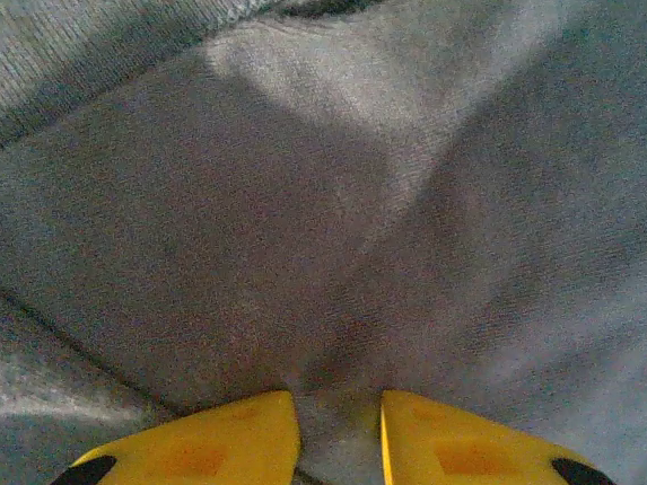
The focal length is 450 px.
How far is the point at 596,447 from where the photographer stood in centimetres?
10.9

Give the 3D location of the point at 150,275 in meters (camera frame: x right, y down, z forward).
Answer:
(-0.031, 0.006, 0.081)

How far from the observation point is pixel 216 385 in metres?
0.086

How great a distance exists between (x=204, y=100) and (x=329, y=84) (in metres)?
0.022

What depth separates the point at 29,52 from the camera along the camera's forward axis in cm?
7.1

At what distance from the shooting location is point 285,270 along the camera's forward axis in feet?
0.281

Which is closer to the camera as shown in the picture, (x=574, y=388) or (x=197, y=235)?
(x=197, y=235)

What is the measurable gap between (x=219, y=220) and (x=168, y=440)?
0.123 feet

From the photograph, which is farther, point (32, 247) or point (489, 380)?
point (489, 380)

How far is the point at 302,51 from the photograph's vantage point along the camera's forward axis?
3.10 inches

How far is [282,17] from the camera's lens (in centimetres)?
7.7

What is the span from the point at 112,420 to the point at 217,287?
0.102ft

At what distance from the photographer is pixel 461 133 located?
0.285ft

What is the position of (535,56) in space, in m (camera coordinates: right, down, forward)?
(0.041, -0.036, 0.087)

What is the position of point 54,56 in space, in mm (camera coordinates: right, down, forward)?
(-43, -30, 72)

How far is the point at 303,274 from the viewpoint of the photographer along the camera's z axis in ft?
0.283

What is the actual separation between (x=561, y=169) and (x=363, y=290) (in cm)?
4.9

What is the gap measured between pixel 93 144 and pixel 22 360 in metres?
0.038

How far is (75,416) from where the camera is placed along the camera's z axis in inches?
3.15

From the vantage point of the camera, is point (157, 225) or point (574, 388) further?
point (574, 388)
